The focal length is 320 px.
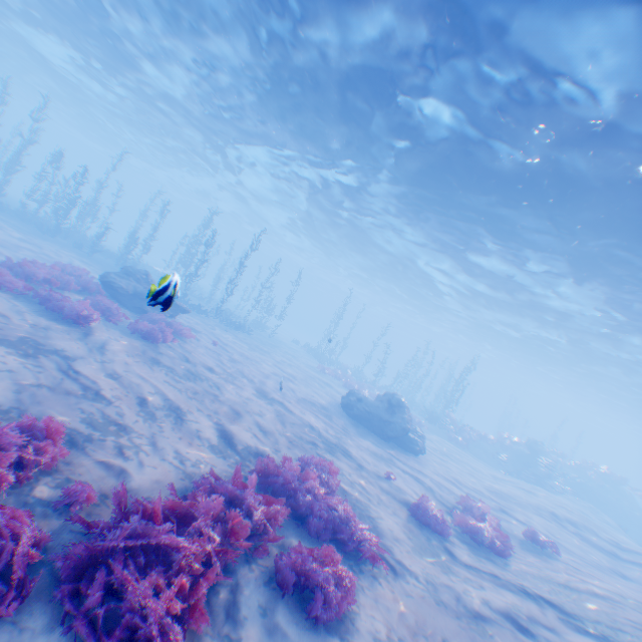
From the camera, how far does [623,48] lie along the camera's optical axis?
24.7ft

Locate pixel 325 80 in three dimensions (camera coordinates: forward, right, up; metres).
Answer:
(13.43, 0.19, 10.05)

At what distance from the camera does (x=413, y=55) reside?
10.4 meters

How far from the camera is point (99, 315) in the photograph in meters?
10.6

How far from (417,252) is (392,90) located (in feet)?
51.7

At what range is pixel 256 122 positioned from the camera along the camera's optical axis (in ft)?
65.1

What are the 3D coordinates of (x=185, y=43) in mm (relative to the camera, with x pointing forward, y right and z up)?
(15930, -6745, 13764)

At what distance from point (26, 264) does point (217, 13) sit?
1233 centimetres

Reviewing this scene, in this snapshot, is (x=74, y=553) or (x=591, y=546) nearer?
(x=74, y=553)

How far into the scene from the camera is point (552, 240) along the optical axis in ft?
52.0

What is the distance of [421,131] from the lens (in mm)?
13391

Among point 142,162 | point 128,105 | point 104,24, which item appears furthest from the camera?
point 142,162

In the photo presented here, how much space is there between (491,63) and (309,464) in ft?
40.4

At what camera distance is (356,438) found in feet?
45.8

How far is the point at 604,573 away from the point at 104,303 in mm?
20695

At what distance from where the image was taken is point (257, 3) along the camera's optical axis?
11523 mm

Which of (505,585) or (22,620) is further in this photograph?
(505,585)

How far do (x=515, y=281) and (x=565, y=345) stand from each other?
13039 mm

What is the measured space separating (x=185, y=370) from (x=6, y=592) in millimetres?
8455

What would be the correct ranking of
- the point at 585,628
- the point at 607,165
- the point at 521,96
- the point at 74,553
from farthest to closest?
the point at 607,165 > the point at 521,96 > the point at 585,628 > the point at 74,553

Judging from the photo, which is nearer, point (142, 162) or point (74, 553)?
point (74, 553)

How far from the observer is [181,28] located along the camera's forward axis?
15.0m

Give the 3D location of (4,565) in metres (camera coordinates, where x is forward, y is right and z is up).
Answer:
(2.99, -2.94, -2.27)
